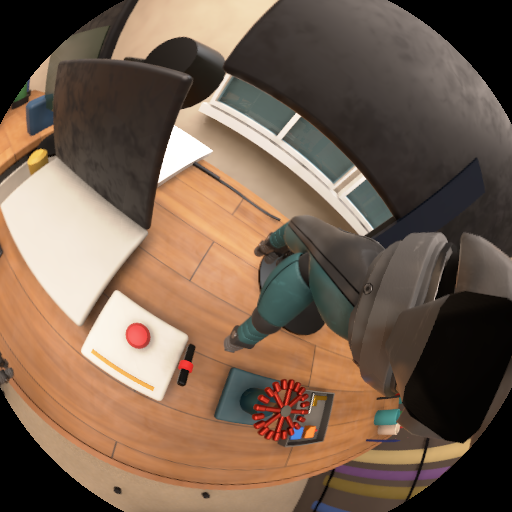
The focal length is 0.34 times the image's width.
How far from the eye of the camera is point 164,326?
234mm

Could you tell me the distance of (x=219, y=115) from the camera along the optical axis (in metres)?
0.750

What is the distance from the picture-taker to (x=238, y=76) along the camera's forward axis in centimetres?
15.2

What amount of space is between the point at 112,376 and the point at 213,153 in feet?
4.155

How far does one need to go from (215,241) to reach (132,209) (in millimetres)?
209

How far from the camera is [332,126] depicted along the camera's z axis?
0.577ft

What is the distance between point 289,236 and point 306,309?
376 mm

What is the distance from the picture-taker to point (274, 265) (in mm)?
459

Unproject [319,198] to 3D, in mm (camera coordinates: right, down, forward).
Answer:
(435, -394, 1090)

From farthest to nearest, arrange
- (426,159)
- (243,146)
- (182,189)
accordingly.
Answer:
(243,146) → (182,189) → (426,159)

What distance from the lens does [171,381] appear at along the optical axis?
0.214 metres

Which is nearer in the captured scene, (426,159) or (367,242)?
(367,242)

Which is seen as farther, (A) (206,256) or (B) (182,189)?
(B) (182,189)

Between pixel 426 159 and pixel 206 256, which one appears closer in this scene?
pixel 426 159

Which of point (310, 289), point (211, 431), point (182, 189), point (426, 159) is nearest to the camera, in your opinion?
point (310, 289)

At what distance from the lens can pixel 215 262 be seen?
15.01 inches

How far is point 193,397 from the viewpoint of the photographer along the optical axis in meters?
0.217

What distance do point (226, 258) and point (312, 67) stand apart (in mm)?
404

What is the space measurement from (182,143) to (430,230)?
2.432ft

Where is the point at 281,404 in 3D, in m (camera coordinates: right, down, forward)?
(0.037, 0.214, 0.184)

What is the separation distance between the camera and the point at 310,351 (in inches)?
15.76

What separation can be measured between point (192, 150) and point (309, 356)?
2.412ft

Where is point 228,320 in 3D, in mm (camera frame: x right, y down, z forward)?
(-56, 130, 332)
